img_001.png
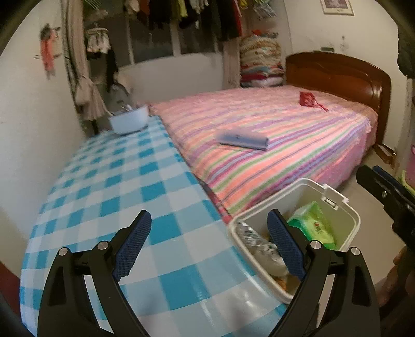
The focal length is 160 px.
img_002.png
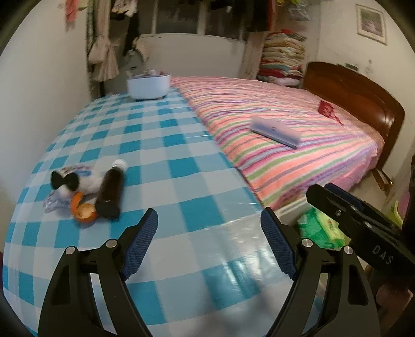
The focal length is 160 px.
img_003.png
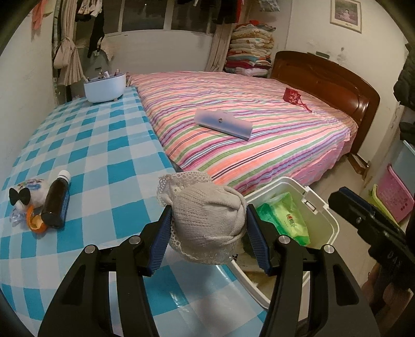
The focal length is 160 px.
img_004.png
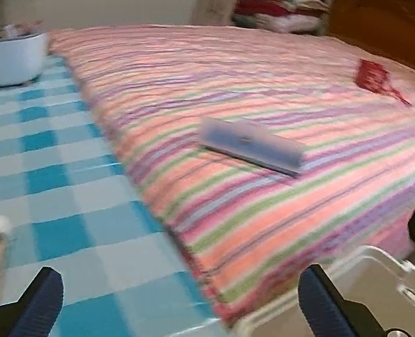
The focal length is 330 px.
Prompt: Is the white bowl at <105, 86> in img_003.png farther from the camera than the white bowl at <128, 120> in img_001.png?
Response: No

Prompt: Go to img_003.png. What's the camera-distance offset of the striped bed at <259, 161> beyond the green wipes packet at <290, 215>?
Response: 6.5 cm

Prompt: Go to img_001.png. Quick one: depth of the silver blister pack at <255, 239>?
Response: 21.5 cm

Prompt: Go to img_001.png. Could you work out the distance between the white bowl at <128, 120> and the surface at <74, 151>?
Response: 83.4 cm

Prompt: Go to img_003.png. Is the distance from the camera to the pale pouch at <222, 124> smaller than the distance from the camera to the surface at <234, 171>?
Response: No

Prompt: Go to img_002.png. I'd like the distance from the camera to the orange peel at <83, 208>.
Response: 18.5 cm

